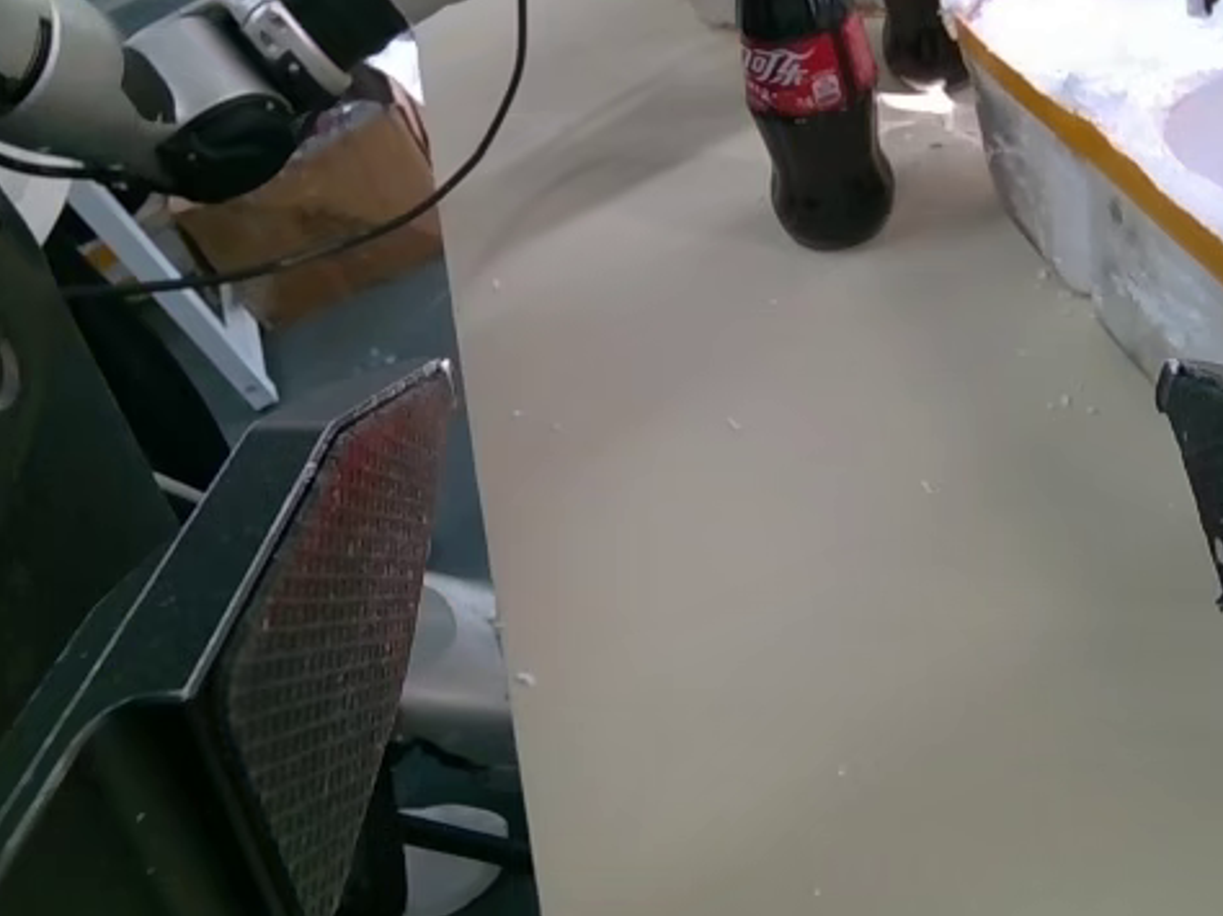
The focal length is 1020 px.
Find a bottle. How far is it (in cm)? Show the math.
Position in the image: (808, 60)
Edge pixels: (743, 48), (863, 29)
Size in the image = √((863 − 743)² + (48 − 29)²) = 121 px
True size ≈ 5.0 cm
Depth = focal length × true size ÷ size in the image = 1020 × 5.0 ÷ 121 = 42.1 cm
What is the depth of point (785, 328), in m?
0.448
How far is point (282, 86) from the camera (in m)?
0.470
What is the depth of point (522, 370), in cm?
47.2
